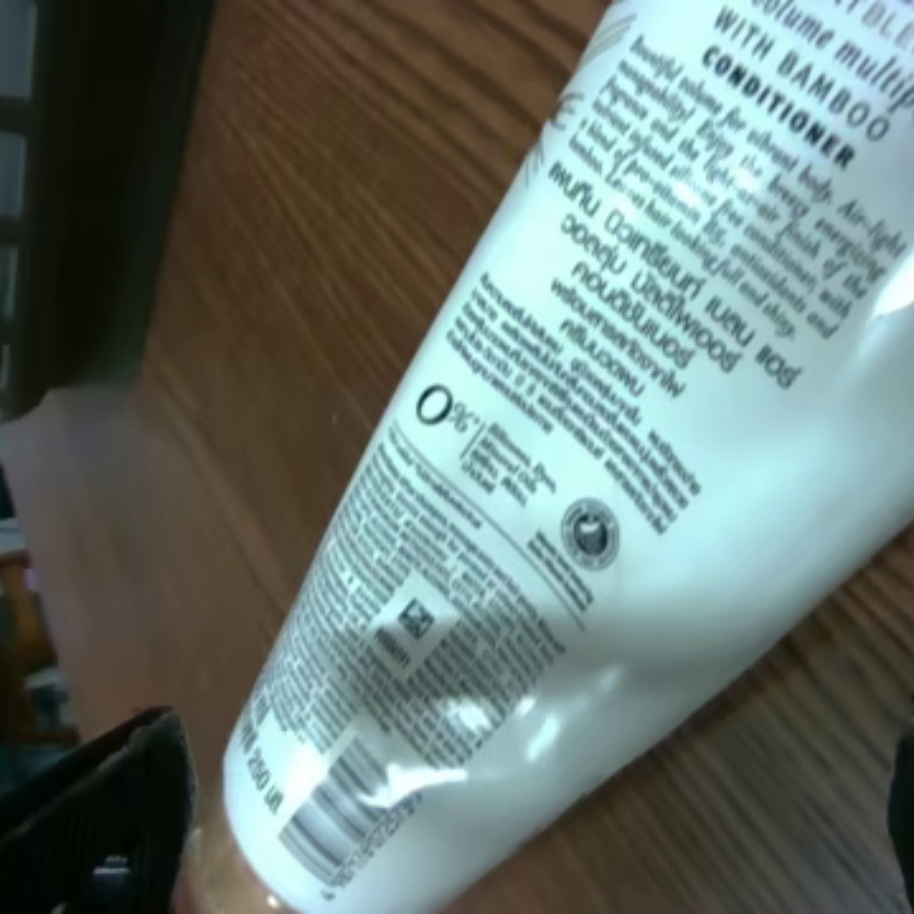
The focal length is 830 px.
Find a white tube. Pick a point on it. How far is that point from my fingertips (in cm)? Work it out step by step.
Where the fingertips would meet: at (536, 756), depth ~ 9.5 cm
White tube: at (859, 204), depth ~ 7.5 cm
Forward = object depth - fingertip depth = 7.5 - 9.5 = -2.0 cm
Right of the fingertips ~ 3.0 cm
Down from the fingertips ~ -5.8 cm
Total distance = sqrt(forward**2 + right**2 + down**2) = sqrt((-2.0)**2 + 3.0**2 + (-5.8)**2) = 6.8 cm
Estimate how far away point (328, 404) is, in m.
0.202
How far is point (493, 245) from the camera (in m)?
0.102
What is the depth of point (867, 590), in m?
0.102
